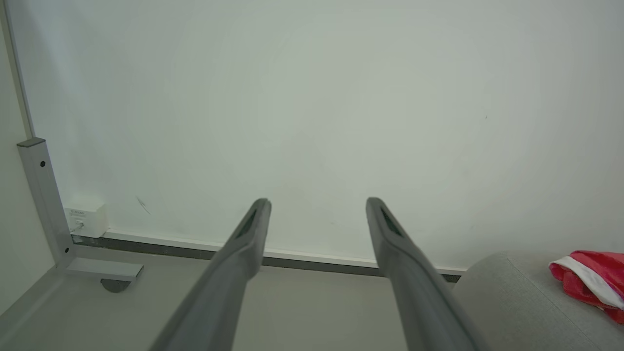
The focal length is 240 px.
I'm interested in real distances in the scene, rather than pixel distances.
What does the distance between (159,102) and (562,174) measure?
1.177m

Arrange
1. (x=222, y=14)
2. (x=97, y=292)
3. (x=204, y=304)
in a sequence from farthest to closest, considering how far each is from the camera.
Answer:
(x=97, y=292) > (x=222, y=14) > (x=204, y=304)

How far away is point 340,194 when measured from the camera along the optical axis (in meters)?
0.693

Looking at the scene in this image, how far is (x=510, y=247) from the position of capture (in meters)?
0.846

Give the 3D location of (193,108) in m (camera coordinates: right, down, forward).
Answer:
(-0.283, -0.184, 0.556)

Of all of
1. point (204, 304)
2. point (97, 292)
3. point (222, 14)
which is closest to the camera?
point (204, 304)

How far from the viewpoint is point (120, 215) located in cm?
66.3

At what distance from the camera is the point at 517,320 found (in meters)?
0.454

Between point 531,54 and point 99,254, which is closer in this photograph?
point 531,54

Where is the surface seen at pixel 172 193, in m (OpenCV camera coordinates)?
(-0.387, 0.020, 0.648)

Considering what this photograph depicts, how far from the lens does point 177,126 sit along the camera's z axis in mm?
570

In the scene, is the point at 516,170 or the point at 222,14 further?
the point at 516,170

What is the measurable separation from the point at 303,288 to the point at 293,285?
33mm

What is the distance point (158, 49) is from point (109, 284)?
0.578 meters

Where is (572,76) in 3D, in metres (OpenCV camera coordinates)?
(0.686, -0.291, 0.583)

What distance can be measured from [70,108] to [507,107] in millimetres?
1094

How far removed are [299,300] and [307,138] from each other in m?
0.468

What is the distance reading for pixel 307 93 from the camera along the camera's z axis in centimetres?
56.2

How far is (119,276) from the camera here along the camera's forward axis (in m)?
0.557

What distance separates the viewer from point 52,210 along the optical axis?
484 millimetres

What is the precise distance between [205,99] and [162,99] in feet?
0.330

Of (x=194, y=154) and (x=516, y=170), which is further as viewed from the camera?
(x=516, y=170)

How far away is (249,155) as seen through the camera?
61.8 centimetres
